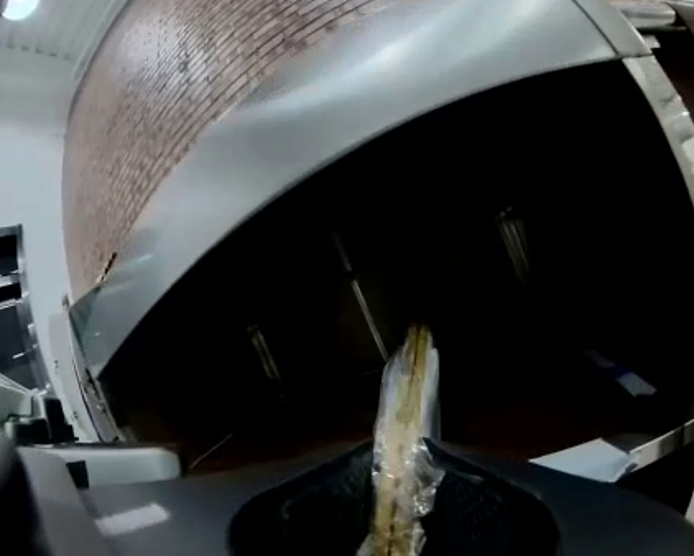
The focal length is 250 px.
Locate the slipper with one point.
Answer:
(403,428)

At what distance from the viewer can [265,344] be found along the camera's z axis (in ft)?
2.395

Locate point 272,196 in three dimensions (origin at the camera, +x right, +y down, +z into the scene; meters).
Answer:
(-0.041, -0.045, 0.138)

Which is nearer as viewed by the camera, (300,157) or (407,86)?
(407,86)

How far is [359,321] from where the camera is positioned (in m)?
0.591

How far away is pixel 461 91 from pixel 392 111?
0.108 ft

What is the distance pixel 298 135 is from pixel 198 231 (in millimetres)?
94

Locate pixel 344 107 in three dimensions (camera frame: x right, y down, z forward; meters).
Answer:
(-0.004, -0.086, 0.118)

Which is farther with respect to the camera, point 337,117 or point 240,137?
point 240,137

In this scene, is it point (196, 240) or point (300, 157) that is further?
point (196, 240)

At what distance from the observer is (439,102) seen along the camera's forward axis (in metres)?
0.100

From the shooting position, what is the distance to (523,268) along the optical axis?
1.391 ft

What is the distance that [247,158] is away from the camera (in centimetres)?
14.5

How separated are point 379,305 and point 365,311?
0.037m

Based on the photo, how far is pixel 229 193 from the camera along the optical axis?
0.153 meters

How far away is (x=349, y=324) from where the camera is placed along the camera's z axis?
0.603 m

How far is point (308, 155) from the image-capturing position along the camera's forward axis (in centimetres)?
12.8

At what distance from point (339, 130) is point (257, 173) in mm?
53
